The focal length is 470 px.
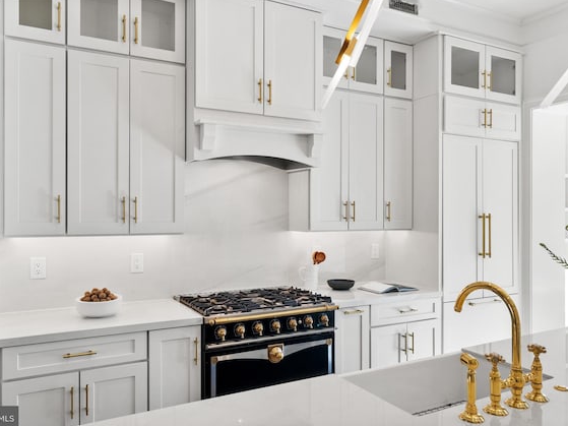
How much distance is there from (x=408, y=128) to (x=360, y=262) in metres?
1.07

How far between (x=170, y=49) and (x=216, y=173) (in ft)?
2.66

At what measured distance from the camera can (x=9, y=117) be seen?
2263mm

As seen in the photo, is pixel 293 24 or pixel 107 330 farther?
pixel 293 24

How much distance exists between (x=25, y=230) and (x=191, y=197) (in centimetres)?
99

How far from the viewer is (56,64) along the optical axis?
2.36 meters

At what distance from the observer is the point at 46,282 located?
102 inches

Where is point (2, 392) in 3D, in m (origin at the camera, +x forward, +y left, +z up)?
(2.00, 1.20, -0.77)

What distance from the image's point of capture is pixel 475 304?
11.3 ft

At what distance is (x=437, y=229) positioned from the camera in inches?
131

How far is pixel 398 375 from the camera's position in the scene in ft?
5.28

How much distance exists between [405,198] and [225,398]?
8.27ft

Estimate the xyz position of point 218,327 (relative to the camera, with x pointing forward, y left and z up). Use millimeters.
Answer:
(2408, 331, -584)

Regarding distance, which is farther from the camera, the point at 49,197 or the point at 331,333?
the point at 331,333

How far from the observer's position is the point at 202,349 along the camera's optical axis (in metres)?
2.41

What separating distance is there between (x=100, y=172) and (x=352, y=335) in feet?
5.67

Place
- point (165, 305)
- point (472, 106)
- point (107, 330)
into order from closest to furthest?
point (107, 330) < point (165, 305) < point (472, 106)

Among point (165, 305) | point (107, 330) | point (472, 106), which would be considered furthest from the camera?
point (472, 106)

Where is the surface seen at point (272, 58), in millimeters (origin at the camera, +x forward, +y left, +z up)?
(2827, 67, 921)

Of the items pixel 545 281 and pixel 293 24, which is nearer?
pixel 293 24

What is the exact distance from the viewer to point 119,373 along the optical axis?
223 centimetres

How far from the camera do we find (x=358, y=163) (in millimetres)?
3307

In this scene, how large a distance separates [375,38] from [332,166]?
992 mm
